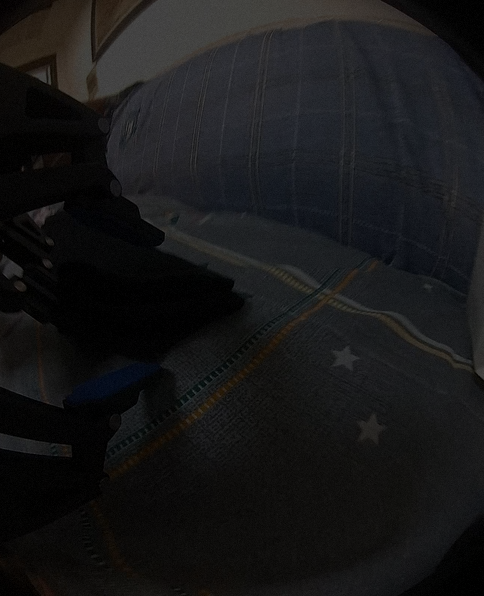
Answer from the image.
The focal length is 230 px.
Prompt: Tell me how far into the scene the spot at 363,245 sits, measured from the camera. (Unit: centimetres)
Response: 23.9

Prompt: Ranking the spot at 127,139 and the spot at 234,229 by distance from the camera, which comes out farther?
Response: spot at 127,139

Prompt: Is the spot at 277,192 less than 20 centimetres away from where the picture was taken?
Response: no

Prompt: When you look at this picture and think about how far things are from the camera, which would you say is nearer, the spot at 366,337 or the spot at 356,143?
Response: spot at 366,337

